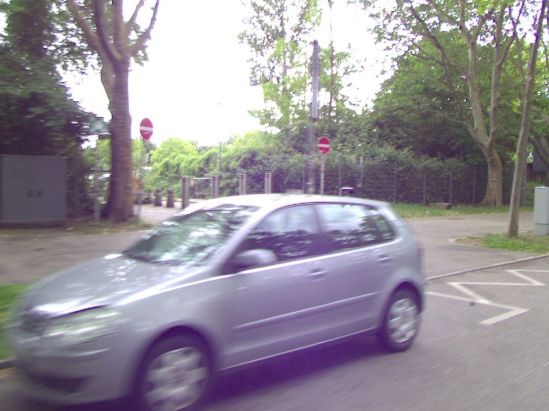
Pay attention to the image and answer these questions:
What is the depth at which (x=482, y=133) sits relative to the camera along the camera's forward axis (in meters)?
29.3

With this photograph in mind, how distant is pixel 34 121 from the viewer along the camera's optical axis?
513 inches

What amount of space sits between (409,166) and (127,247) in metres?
22.9

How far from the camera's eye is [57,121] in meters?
12.3

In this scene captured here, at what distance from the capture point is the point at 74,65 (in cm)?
2650

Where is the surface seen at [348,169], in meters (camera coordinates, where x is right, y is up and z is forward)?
(3.25, 1.52, 23.42)

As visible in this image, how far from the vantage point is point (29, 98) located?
12649 mm

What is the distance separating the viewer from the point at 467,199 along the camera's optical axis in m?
30.0

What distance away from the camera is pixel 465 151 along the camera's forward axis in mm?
33906

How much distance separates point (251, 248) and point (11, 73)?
39.1 ft

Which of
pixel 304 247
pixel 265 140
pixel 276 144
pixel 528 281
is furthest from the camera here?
pixel 276 144

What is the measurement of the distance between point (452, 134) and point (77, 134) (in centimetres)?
2374

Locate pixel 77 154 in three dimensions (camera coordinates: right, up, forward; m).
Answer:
(-5.58, 1.40, 14.83)

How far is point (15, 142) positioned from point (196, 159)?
19.7m

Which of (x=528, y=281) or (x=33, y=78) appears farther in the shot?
(x=33, y=78)

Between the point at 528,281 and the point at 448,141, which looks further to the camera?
the point at 448,141

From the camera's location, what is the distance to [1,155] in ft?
40.9

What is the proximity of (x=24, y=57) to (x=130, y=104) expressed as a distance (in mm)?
3986

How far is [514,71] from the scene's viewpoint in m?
38.9

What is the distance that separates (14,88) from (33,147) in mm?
2278

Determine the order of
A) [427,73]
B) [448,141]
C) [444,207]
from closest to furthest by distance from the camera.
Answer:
[444,207] < [427,73] < [448,141]

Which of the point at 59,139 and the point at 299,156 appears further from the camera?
the point at 299,156

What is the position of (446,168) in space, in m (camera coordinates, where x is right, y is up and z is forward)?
(9.10, 1.92, 28.30)
